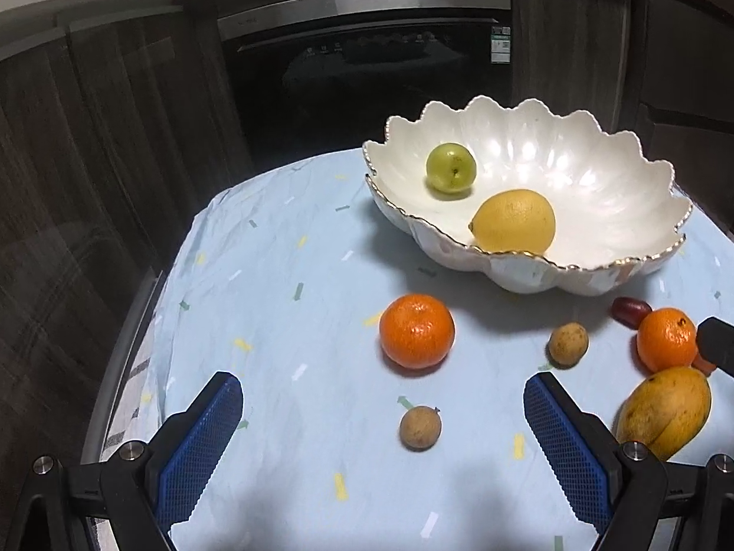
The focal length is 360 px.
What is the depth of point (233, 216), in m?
0.35
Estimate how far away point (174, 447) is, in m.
0.07
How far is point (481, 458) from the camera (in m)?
0.17
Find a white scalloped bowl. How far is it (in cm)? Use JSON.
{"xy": [621, 215], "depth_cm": 28.8}
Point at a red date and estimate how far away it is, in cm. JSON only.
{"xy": [628, 311], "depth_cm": 21.5}
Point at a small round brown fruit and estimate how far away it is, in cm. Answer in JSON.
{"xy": [421, 426], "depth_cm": 17.0}
